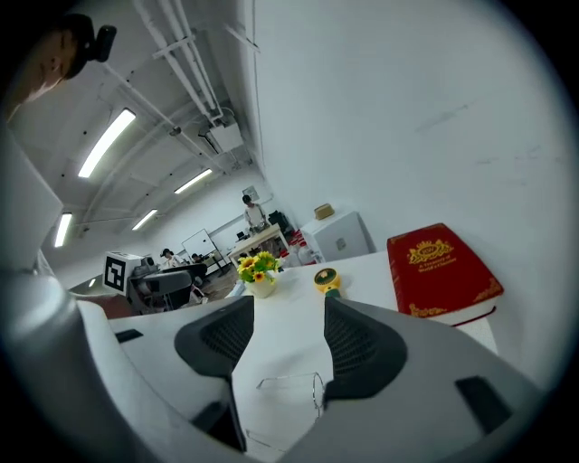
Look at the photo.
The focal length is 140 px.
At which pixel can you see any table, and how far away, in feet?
(280, 339), 0.9 ft
